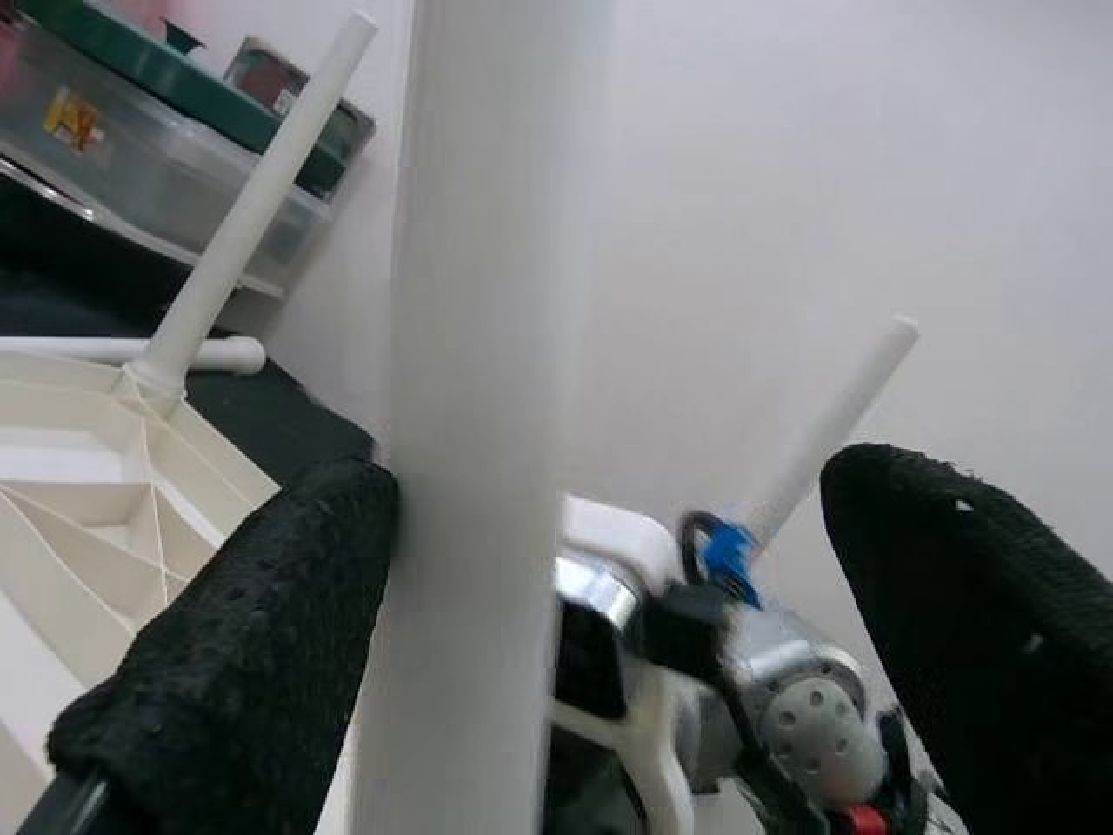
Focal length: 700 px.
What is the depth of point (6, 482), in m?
0.382
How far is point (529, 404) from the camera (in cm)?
9.9
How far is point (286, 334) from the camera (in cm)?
97.4
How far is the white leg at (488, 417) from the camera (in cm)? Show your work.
True size ≈ 2.5 cm
Endpoints: (390, 409), (558, 424)
Apparent size = √((558 − 390)² + (424 − 409)²) = 169 px
Distance = focal length × true size / apparent size = 700 × 2.5 / 169 = 10.4 cm
